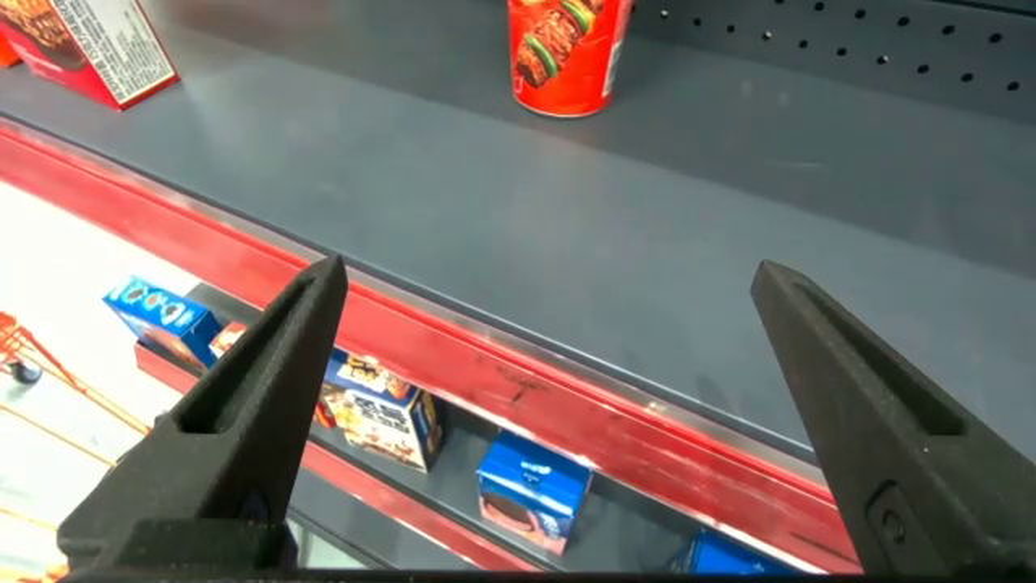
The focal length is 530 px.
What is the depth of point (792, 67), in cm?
36.5
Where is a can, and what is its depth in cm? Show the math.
Location: (567, 31)
Edge pixels: (512, 58), (617, 58)
Span in pixels = 617 - 512 = 105 px
Real span: about 6.2 cm
Depth = focal length * real span / span in pixels = 530 * 6.2 / 105 = 31.3 cm
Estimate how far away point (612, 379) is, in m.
0.219
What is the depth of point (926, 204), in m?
0.282
